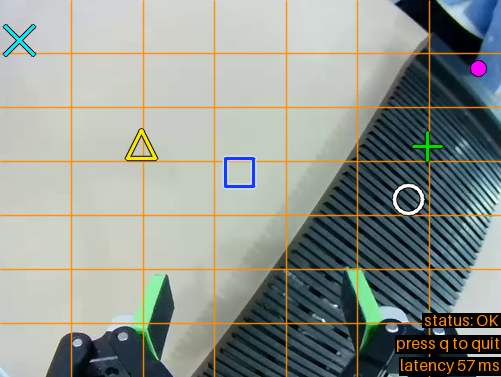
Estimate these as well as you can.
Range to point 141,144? approximately 10.1 inches
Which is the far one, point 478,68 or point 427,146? point 478,68
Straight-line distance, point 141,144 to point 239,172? approximately 3.4 inches
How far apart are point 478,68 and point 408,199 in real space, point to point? approximately 9.7 inches
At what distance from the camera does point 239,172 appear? approximately 10.5 inches
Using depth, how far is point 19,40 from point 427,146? approximately 17.2 inches
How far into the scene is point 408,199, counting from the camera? approximately 10.3 inches
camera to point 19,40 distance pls approximately 9.9 inches
